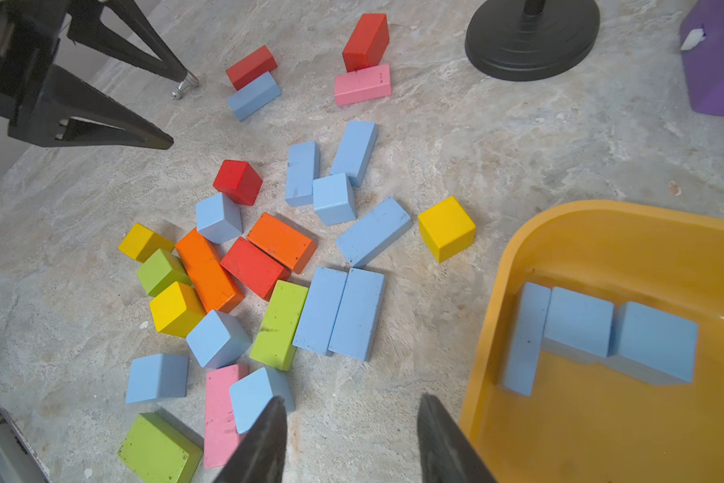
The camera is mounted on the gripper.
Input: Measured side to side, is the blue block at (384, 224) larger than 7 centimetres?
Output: No
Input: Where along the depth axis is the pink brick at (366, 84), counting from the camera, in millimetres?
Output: 323 millimetres
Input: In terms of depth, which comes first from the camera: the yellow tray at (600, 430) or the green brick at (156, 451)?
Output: The yellow tray
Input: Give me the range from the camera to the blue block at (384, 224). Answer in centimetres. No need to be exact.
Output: 25 centimetres
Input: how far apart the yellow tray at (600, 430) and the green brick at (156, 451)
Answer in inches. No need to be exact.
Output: 12 inches
